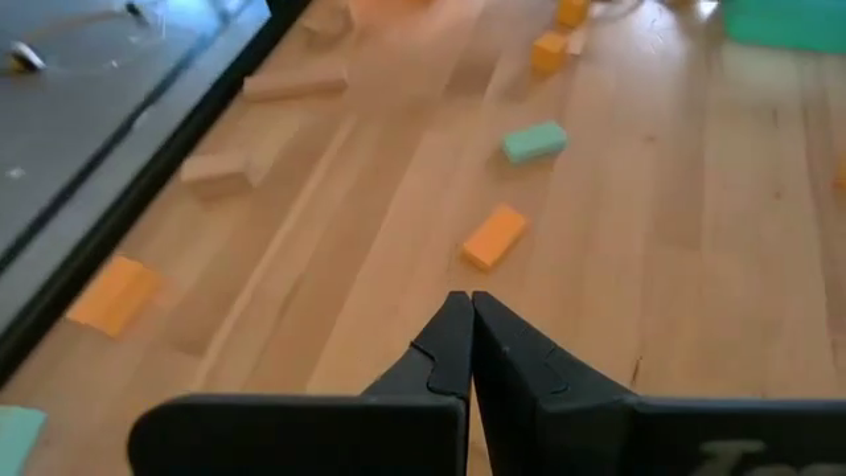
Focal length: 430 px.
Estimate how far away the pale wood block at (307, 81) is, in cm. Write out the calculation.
Actual size ≈ 12.3 cm
Edges: (242, 90), (345, 76)
Apparent size = sqrt((345 - 242)^2 + (90 - 76)^2) = 104 px
Depth = focal length * actual size / apparent size = 430 * 12.3 / 104 = 50.9 cm
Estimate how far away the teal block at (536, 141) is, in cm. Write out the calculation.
Actual size ≈ 6.7 cm
Edges: (503, 151), (564, 133)
Apparent size = sqrt((564 - 503)^2 + (151 - 133)^2) = 64 px
Depth = focal length * actual size / apparent size = 430 * 6.7 / 64 = 45.0 cm
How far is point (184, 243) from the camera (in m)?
0.409
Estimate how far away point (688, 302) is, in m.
0.350
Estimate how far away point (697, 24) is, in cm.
54.9
